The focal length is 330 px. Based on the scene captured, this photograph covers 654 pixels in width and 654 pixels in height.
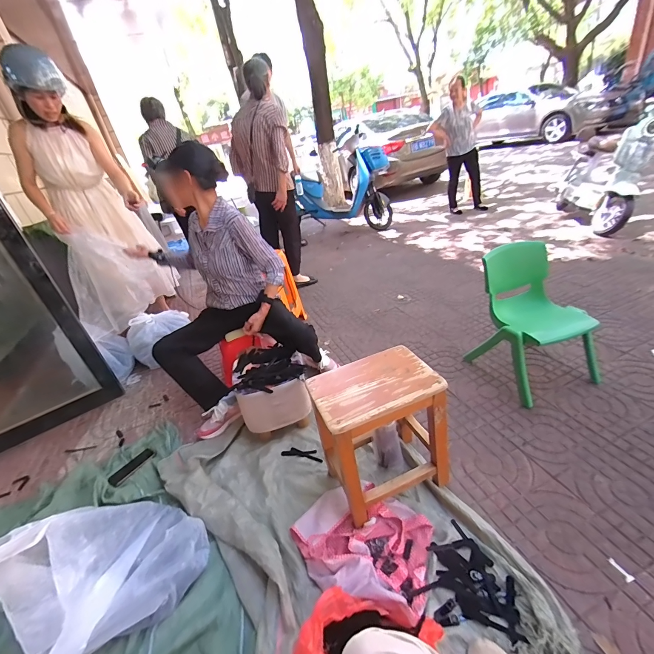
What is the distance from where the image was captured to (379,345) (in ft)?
5.216

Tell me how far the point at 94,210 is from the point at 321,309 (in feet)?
4.290

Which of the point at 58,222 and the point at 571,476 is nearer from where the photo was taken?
the point at 571,476

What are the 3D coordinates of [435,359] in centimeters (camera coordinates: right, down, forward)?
(47.8, 14.6, 144.3)

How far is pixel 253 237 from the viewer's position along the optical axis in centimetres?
123.8

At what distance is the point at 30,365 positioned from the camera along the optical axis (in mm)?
1645

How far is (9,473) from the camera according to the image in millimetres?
1230

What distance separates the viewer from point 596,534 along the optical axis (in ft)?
2.627

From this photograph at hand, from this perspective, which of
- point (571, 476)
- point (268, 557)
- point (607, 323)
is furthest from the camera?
point (607, 323)

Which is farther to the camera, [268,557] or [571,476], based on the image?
[571,476]

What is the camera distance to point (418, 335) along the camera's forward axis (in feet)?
5.336

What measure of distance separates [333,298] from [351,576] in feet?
5.200

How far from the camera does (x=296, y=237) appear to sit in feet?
7.112

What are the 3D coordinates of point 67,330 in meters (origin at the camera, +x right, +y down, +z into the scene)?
(-1.017, 0.014, 1.279)

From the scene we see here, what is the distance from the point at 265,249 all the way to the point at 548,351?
125.5cm

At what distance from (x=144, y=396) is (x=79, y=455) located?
326 millimetres

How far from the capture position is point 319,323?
186.9cm

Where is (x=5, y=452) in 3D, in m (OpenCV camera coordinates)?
(-1.284, 0.502, 1.305)

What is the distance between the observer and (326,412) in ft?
2.580

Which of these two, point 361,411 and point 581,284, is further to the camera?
point 581,284

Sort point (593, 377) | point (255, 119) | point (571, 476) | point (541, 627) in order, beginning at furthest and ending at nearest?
point (255, 119), point (593, 377), point (571, 476), point (541, 627)

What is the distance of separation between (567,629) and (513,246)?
102.8 centimetres

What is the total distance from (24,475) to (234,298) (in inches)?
39.56
